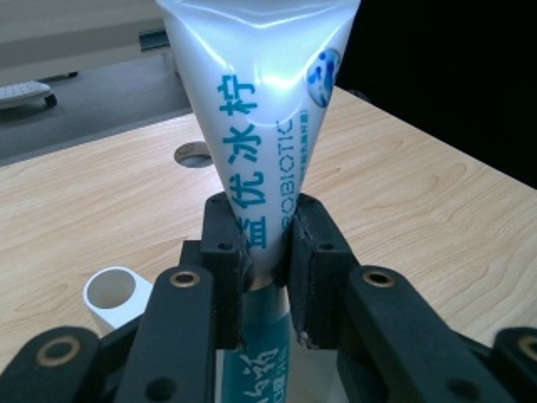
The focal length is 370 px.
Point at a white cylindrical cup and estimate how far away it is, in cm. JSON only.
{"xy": [118, 289], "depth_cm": 15.3}
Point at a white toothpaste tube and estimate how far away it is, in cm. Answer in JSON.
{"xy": [259, 49], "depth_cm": 7.2}
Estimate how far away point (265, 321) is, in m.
0.096
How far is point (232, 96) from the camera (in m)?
0.074
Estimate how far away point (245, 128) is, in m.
0.076
